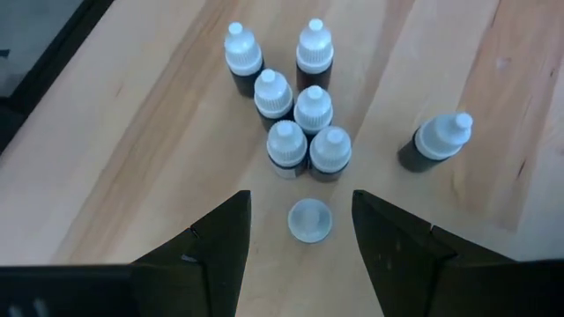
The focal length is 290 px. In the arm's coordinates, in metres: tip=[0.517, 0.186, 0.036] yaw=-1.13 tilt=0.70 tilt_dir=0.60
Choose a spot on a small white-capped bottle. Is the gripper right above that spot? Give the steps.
Small white-capped bottle: at (330, 148)
Spot straight below the gripper: (308, 208)
Error right in the image ≈ 0.009 m
Error up in the image ≈ 0.023 m
Image right, in the arm's axes = (cos(yaw), sin(yaw)) = (cos(-1.13), sin(-1.13)) = (0.427, -0.904)
Image up, in the arm's axes = (-sin(yaw), cos(yaw)) = (0.904, 0.427)
Move = error right * image right + error up * image up = 0.009 * (0.427, -0.904) + 0.023 * (0.904, 0.427) = (0.025, 0.002) m
New position = tip + move = (0.517, 0.186) + (0.025, 0.002) = (0.542, 0.188) m
Length of the move = sqrt(0.025^2 + 0.002^2) = 0.025 m
Lined up (within 0.02 m)? 0.025 >= 0.02, so no
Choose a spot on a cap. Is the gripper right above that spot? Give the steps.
Cap: at (443, 133)
Spot straight below the gripper: (308, 208)
Error right in the image ≈ 0.054 m
Error up in the image ≈ 0.028 m
Image right, in the arm's axes = (cos(yaw), sin(yaw)) = (cos(-1.13), sin(-1.13)) = (0.427, -0.904)
Image up, in the arm's axes = (-sin(yaw), cos(yaw)) = (0.904, 0.427)
Move = error right * image right + error up * image up = 0.054 * (0.427, -0.904) + 0.028 * (0.904, 0.427) = (0.048, -0.037) m
New position = tip + move = (0.517, 0.186) + (0.048, -0.037) = (0.565, 0.149) m
Length of the move = sqrt(0.048^2 + (-0.037)^2) = 0.061 m
Lined up (within 0.02 m)? 0.061 >= 0.02, so no
